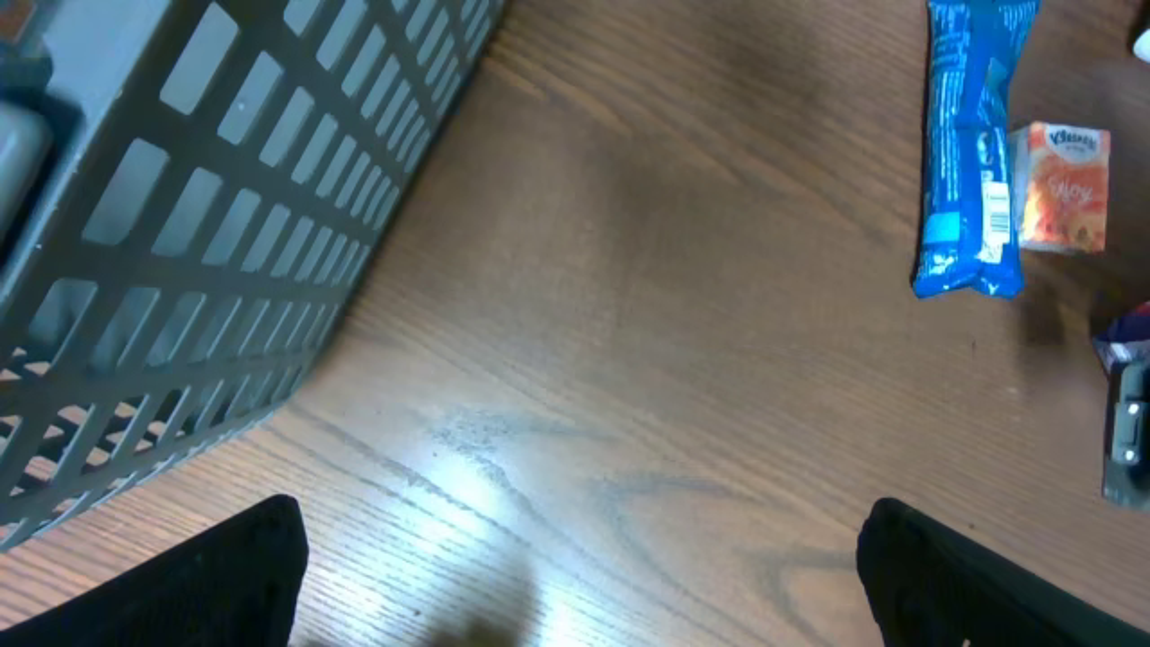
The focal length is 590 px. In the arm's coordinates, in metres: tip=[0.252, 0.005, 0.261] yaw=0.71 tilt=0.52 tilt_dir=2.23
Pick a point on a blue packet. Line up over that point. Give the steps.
Blue packet: at (971, 164)
Going straight down, the gripper lands at: (561, 407)
Error right in the picture ≈ 0.244 m
Error up in the picture ≈ 0.150 m
Picture right, in the arm's axes = (cos(yaw), sin(yaw)) = (cos(0.71), sin(0.71)) = (0.758, 0.652)
Picture up, in the arm's axes = (-sin(yaw), cos(yaw)) = (-0.652, 0.758)
Move = error right × picture right + error up × picture up = 0.244 × (0.758, 0.652) + 0.150 × (-0.652, 0.758) = (0.087, 0.273) m
New position = tip + move = (0.252, 0.005) + (0.087, 0.273) = (0.339, 0.278) m
Distance to move = √(0.087² + 0.273²) = 0.287 m
Already lined up (within 0.02 m)? 0.287 ≥ 0.02, so no
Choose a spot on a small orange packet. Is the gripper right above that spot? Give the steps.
Small orange packet: at (1061, 187)
Going straight down, the gripper lands at: (561, 407)
Error right in the picture ≈ 0.301 m
Error up in the picture ≈ 0.137 m
Picture right, in the arm's axes = (cos(yaw), sin(yaw)) = (cos(0.71), sin(0.71)) = (0.758, 0.652)
Picture up, in the arm's axes = (-sin(yaw), cos(yaw)) = (-0.652, 0.758)
Move = error right × picture right + error up × picture up = 0.301 × (0.758, 0.652) + 0.137 × (-0.652, 0.758) = (0.139, 0.300) m
New position = tip + move = (0.252, 0.005) + (0.139, 0.300) = (0.391, 0.305) m
Distance to move = √(0.139² + 0.300²) = 0.331 m
Lined up (within 0.02 m)? 0.331 ≥ 0.02, so no
